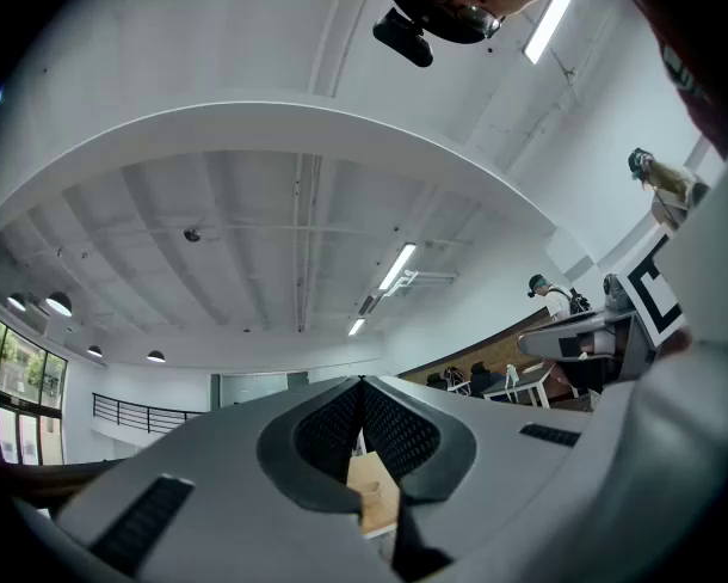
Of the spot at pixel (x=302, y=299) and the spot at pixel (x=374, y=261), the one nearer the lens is the spot at pixel (x=374, y=261).
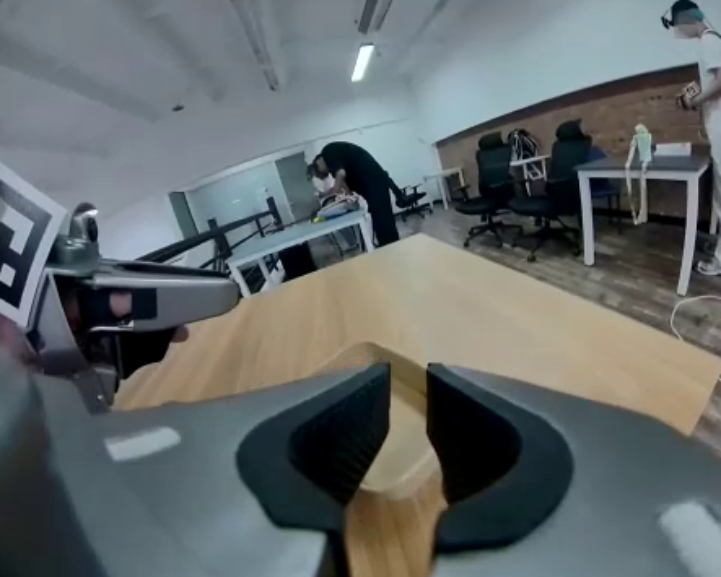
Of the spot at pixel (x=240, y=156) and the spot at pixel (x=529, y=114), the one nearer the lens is the spot at pixel (x=529, y=114).
